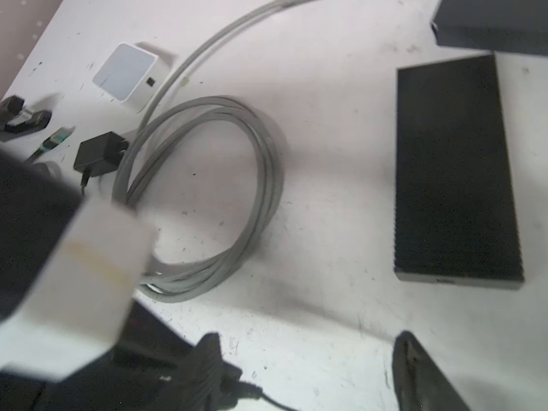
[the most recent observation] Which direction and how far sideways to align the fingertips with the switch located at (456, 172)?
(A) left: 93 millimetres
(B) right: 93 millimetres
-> (B) right: 93 millimetres
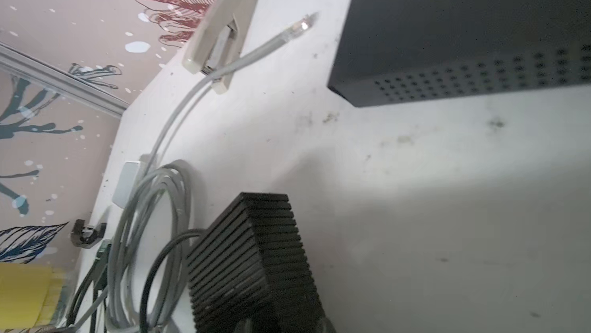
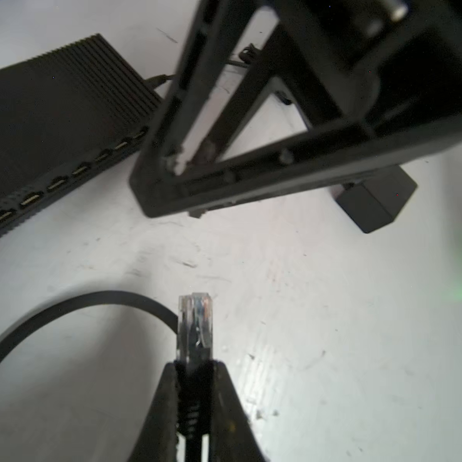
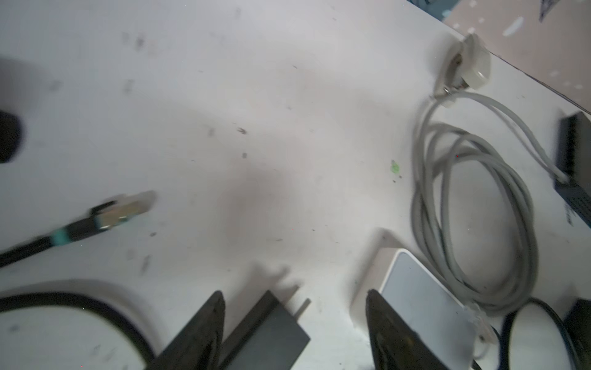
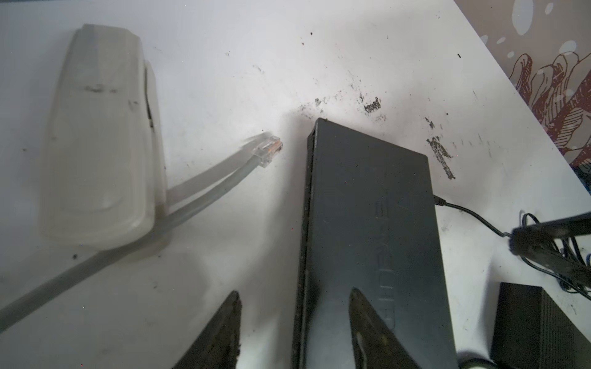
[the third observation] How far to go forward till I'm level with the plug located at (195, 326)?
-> 8 millimetres
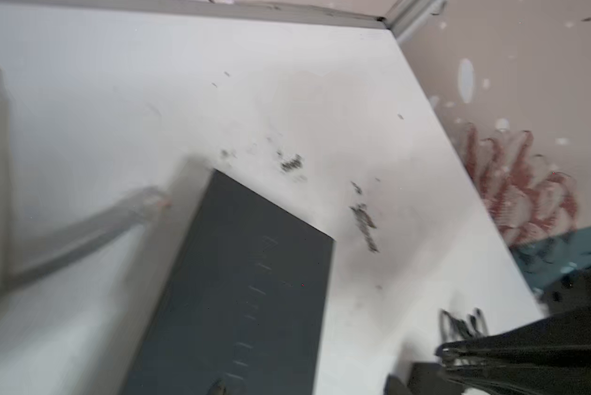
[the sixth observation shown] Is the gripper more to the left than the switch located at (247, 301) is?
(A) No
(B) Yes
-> (A) No
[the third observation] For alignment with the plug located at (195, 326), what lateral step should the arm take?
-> Right: 2 millimetres
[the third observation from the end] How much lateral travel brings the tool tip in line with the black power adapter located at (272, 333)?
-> Left: 12 millimetres
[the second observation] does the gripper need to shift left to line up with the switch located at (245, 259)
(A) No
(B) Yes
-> (B) Yes
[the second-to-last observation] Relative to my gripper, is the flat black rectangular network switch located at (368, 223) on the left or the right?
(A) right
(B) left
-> (A) right
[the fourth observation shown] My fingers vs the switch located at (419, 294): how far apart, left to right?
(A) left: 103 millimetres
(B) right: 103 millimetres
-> (B) right: 103 millimetres
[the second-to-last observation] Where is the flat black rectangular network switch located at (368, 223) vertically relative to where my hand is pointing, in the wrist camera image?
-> Up: 6 millimetres
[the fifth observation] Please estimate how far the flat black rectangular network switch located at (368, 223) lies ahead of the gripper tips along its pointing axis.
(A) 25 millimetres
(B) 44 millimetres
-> (B) 44 millimetres
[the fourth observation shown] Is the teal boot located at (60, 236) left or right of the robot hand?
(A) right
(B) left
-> (B) left
